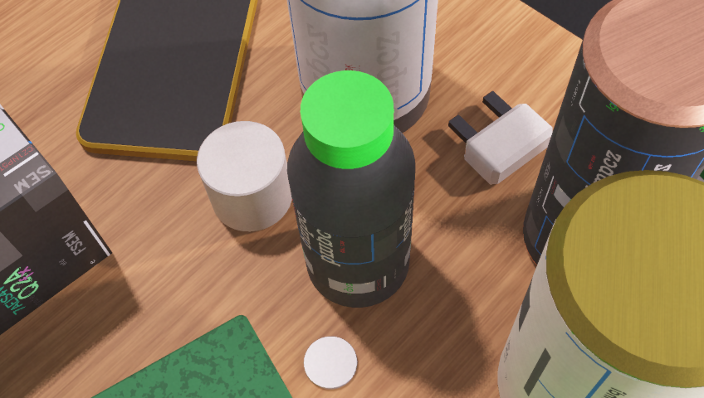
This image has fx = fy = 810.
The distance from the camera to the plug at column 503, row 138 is 372 millimetres.
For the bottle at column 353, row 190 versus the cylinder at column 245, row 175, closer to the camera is the bottle.
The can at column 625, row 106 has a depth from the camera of 240 millimetres.
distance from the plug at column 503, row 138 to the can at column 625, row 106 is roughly 133 millimetres
